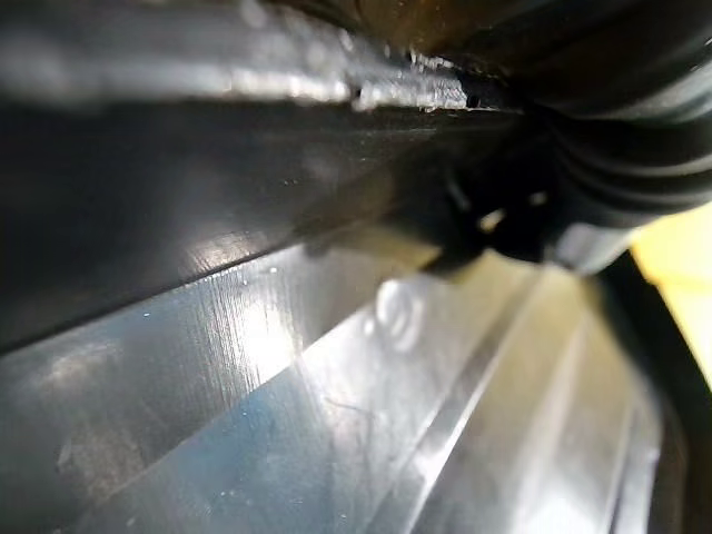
Input: depth of pixel [102, 513]
Output: Approximately 11.3 cm.
Input: depth from camera for pixel [224, 71]
Output: Approximately 7.6 cm.
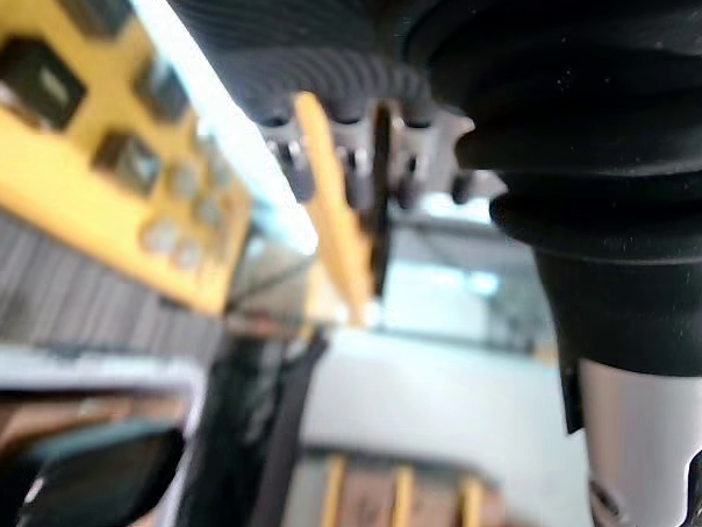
Input: depth of pixel [357, 105]
Output: Approximately 10.5 cm.
Input: depth from camera for pixel [423, 83]
Output: Approximately 8.7 cm.
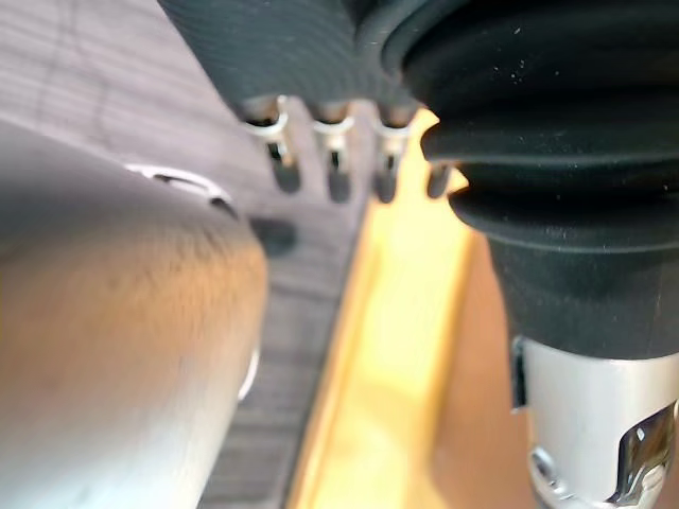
Input: depth of pixel [407, 489]
Output: Approximately 44.6 cm.
Input: depth from camera for pixel [193, 74]
Output: Approximately 51.8 cm.
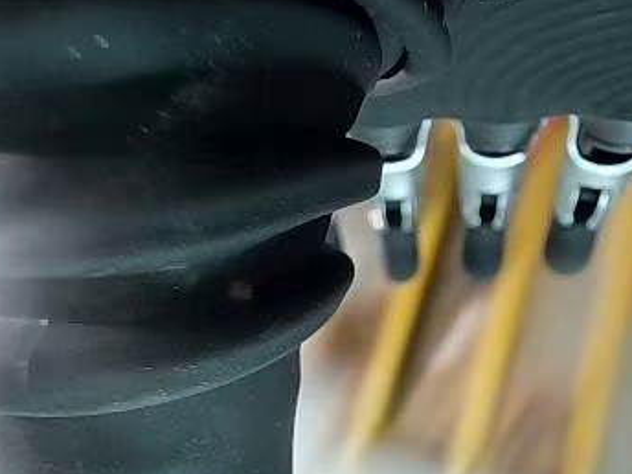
Input: depth of pixel [239, 111]
Output: Approximately 8.2 cm.
Input: depth from camera for pixel [217, 98]
Output: Approximately 8.0 cm.
